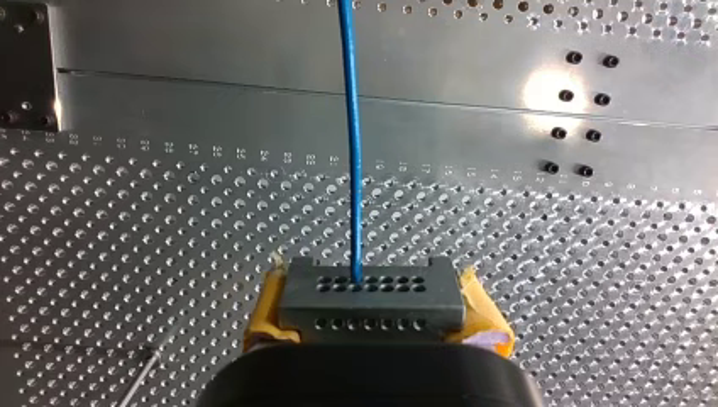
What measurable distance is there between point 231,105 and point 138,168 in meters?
0.099

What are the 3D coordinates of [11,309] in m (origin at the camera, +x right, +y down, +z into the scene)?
(-0.330, 0.086, 0.480)

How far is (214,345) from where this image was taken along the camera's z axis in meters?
0.495

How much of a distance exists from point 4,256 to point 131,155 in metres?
0.159

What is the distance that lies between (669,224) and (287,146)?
1.136ft

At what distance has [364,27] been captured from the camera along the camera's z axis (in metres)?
0.405

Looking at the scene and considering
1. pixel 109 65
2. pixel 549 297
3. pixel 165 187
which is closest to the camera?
pixel 109 65

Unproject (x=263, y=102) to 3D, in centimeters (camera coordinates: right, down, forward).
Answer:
(-8.1, -9.5, 42.3)

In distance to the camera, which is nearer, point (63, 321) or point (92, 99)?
point (92, 99)

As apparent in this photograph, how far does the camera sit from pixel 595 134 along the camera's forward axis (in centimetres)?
43.1

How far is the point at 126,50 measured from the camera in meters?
0.410

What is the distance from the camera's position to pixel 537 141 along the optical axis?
1.422 feet

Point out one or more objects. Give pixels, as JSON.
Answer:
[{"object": "dark connector", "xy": [373, 297]}]

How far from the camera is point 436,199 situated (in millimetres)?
449

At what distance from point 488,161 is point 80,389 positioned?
1.477 ft

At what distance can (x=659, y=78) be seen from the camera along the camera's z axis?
1.372 feet

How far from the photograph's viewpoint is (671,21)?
0.404 m

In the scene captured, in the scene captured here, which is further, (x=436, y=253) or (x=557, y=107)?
(x=436, y=253)
